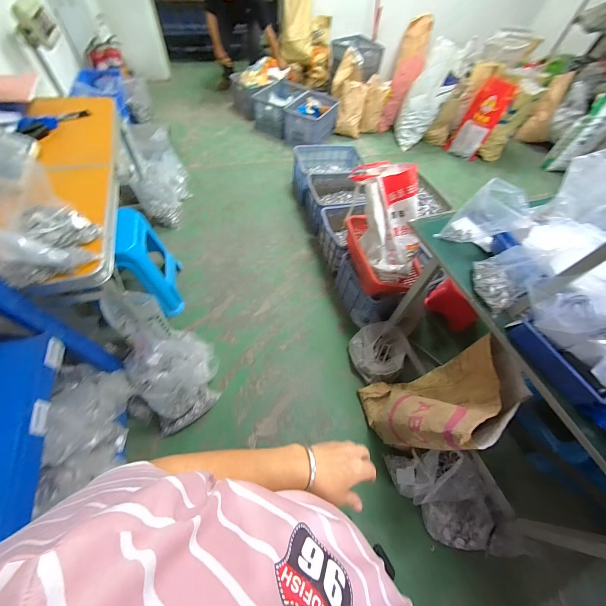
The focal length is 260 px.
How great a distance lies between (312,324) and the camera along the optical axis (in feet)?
4.793

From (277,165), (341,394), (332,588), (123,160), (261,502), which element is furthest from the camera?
(277,165)

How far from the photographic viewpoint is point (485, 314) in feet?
2.568

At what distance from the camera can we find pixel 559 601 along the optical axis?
93.0cm

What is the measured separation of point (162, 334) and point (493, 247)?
1.414m

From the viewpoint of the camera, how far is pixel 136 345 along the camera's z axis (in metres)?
1.139

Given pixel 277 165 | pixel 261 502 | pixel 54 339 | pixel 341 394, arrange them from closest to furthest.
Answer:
pixel 261 502
pixel 54 339
pixel 341 394
pixel 277 165

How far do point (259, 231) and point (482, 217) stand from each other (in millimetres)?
1387

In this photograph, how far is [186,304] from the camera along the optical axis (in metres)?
1.588

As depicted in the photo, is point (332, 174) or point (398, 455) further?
point (332, 174)

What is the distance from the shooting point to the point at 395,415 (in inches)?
39.85

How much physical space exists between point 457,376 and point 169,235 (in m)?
1.834

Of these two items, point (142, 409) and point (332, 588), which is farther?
point (142, 409)

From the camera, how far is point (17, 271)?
27.67 inches

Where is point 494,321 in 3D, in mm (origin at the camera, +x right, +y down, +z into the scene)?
(575, 54, 777)

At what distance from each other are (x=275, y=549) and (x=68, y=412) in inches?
43.90

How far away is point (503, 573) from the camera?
3.070 ft

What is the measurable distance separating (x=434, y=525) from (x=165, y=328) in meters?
1.412

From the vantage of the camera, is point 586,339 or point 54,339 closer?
point 586,339

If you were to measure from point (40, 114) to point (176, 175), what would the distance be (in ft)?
2.844

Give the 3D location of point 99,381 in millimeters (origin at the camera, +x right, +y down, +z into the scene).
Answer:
(-849, 327, 1095)

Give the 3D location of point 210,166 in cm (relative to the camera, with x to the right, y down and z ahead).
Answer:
(-78.3, -115.7, 220.9)

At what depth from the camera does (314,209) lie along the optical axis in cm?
178.7
